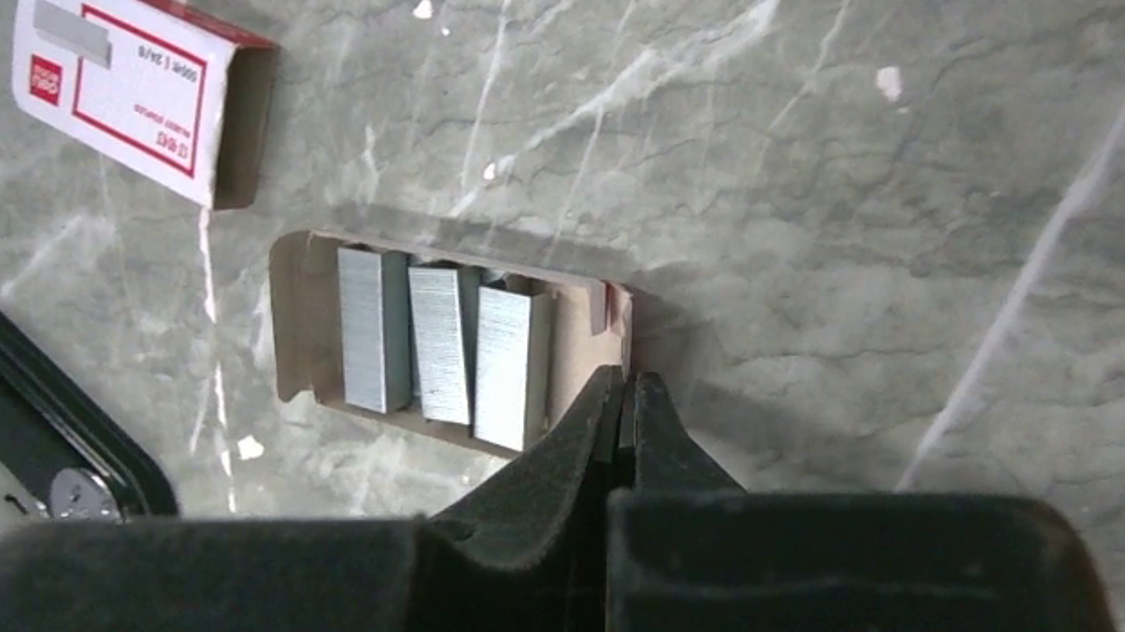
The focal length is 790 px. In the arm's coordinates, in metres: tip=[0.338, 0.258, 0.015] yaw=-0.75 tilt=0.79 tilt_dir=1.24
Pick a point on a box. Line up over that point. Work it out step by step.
Box: at (143, 78)
Where the gripper would land: (644, 381)
Offset right in the image ~ -0.117 m
Offset up in the image ~ 0.062 m
Image right, in the arm's axes = (cos(yaw), sin(yaw)) = (cos(-0.75), sin(-0.75)) = (0.732, -0.682)
Image up, in the arm's axes = (-sin(yaw), cos(yaw)) = (0.682, 0.732)
Move = offset right * image right + offset up * image up = -0.117 * (0.732, -0.682) + 0.062 * (0.682, 0.732) = (-0.043, 0.125) m
New position = tip + move = (0.338, 0.258) + (-0.043, 0.125) = (0.295, 0.383) m
Distance to move = sqrt((-0.043)**2 + 0.125**2) = 0.132 m
Already lined up (within 0.02 m)? 0.132 >= 0.02, so no
